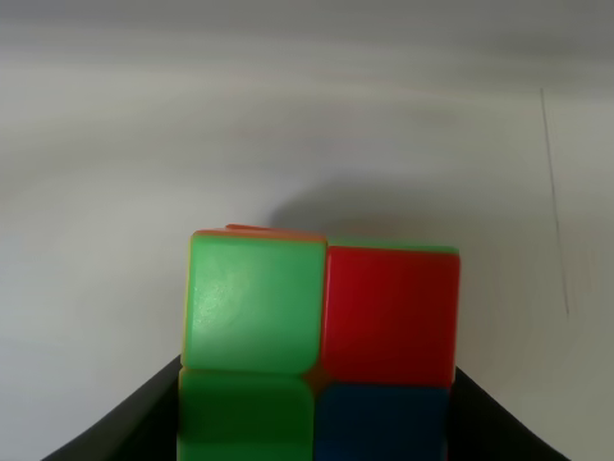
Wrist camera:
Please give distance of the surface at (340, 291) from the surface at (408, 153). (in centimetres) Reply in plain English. They're about 10.2 cm apart.
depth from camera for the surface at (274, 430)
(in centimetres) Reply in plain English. Roughly 7.0 cm from the viewpoint.
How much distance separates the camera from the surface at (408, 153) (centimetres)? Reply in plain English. The camera is 16.4 cm from the surface at (408, 153).
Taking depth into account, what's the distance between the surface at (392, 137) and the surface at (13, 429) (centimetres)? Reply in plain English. It comes to 16.2 cm.
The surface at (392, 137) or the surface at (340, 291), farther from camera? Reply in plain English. The surface at (392, 137), by depth.
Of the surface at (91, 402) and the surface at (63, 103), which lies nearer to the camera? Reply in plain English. The surface at (91, 402) sits closer.
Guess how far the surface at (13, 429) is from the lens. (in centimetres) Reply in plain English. Maybe 12.8 cm.
